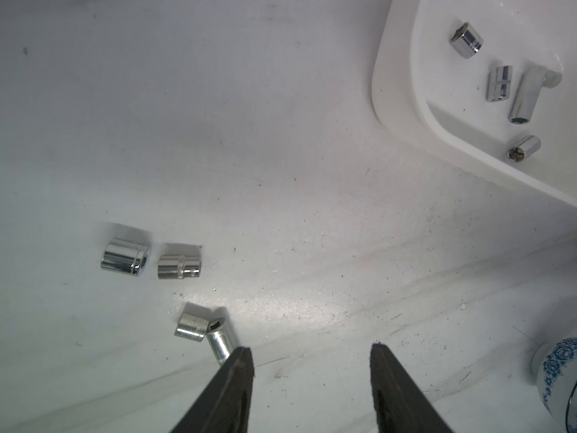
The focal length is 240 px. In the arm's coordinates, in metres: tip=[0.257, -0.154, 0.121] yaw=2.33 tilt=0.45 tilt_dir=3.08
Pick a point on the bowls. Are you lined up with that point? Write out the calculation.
Bowls: at (561, 371)
Where the gripper would land: (255, 260)
Offset right in the picture ≈ 0.354 m
Offset up in the picture ≈ -0.156 m
Picture right, in the arm's axes = (cos(yaw), sin(yaw)) = (cos(2.33), sin(2.33)) = (-0.688, 0.725)
Picture up, in the arm's axes = (-sin(yaw), cos(yaw)) = (-0.725, -0.688)
Move = offset right · picture right + offset up · picture up = 0.354 · (-0.688, 0.725) + (-0.156) · (-0.725, -0.688) = (-0.130, 0.364) m
Target = tip + move = (0.257, -0.154) + (-0.130, 0.364) = (0.127, 0.210) m
Length of the move = √((-0.130)² + 0.364²) = 0.387 m
Lined up (within 0.02 m)? 0.387 ≥ 0.02, so no
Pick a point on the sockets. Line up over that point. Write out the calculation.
Sockets: at (126, 257)
Where the gripper would land: (255, 260)
Offset right in the picture ≈ -0.085 m
Offset up in the picture ≈ 0.015 m
Picture right, in the arm's axes = (cos(yaw), sin(yaw)) = (cos(2.33), sin(2.33)) = (-0.688, 0.725)
Picture up, in the arm's axes = (-sin(yaw), cos(yaw)) = (-0.725, -0.688)
Move = offset right · picture right + offset up · picture up = -0.085 · (-0.688, 0.725) + 0.015 · (-0.725, -0.688) = (0.048, -0.072) m
Target = tip + move = (0.257, -0.154) + (0.048, -0.072) = (0.305, -0.226) m
Length of the move = √(0.048² + (-0.072)²) = 0.087 m
Lined up before moving (within 0.02 m)? 0.087 ≥ 0.02, so no
